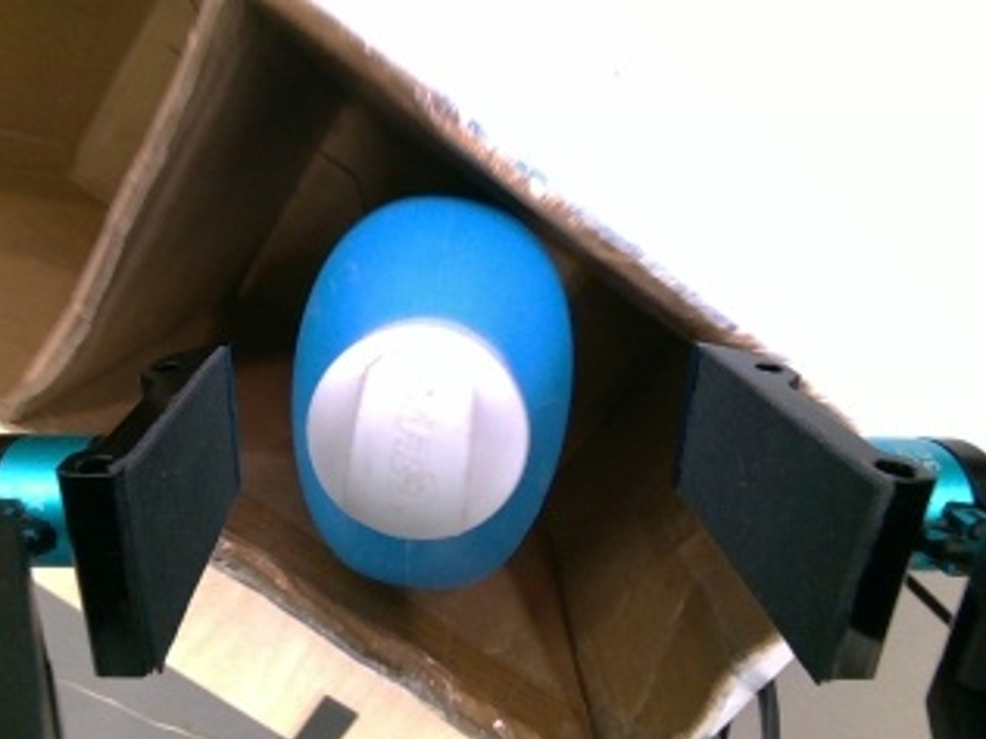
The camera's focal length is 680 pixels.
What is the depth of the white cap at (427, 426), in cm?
10.3
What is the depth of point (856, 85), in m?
0.254
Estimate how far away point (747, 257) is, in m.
0.273
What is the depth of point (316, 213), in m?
0.284
